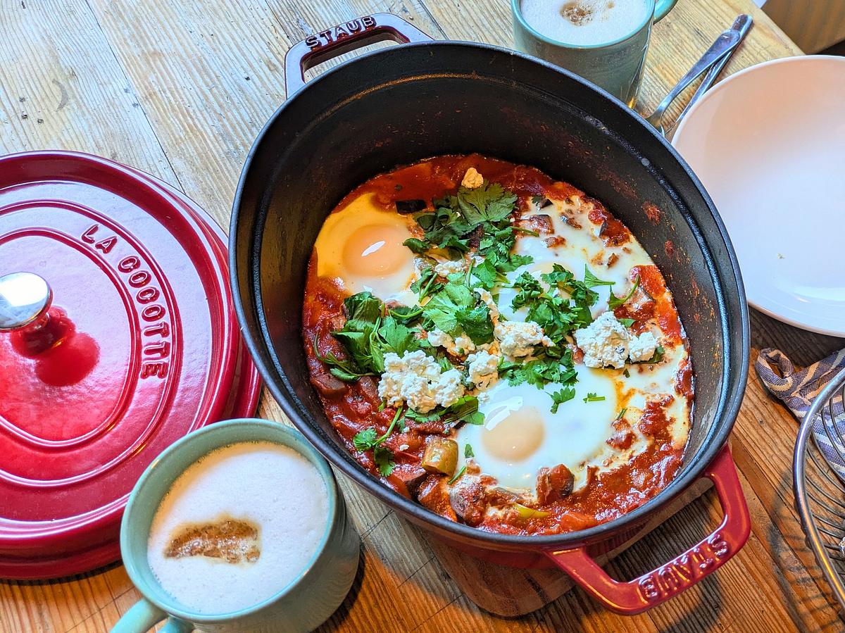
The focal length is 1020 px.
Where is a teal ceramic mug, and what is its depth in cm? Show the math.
Position in the image: (272, 610)
Endpoints: (123, 519), (356, 568)
Apparent size = √((356 − 123)² + (568 − 519)²) = 238 px
Actual size ≈ 9.9 cm
Distance = focal length × actual size / apparent size = 1020 × 9.9 / 238 = 42.4 cm
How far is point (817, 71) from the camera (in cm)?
53.9
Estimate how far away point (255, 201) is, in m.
0.470
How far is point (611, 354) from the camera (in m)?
0.486
